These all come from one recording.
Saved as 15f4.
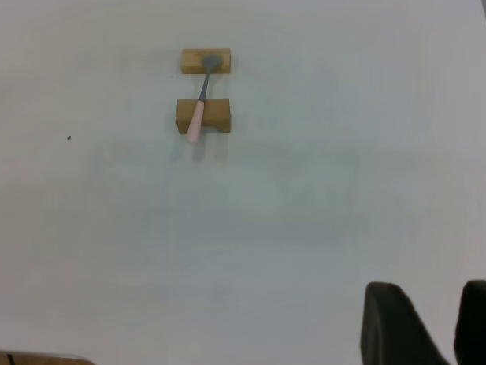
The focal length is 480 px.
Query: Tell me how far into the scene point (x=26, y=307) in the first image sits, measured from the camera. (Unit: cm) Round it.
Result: 47
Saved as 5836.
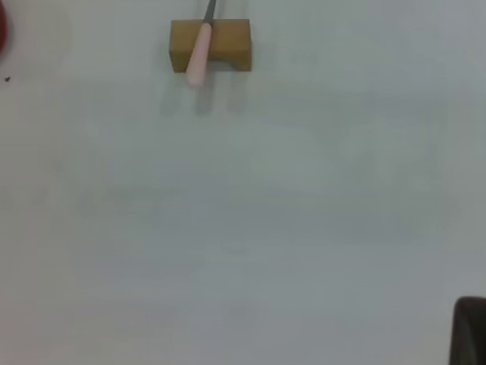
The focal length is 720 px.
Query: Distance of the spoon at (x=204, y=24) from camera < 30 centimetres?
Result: No
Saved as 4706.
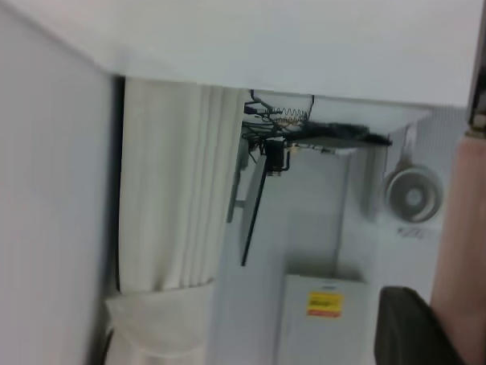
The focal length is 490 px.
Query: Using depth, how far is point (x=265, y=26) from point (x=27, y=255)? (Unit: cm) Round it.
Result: 35
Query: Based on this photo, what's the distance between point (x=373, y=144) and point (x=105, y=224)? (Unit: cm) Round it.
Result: 109
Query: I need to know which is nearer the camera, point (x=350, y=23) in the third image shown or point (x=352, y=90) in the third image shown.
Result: point (x=350, y=23) in the third image shown
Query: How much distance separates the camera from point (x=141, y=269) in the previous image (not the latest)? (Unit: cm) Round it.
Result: 49
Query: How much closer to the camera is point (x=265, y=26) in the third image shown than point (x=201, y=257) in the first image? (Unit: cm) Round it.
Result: 8
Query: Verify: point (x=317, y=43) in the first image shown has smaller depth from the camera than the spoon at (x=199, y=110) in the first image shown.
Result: No
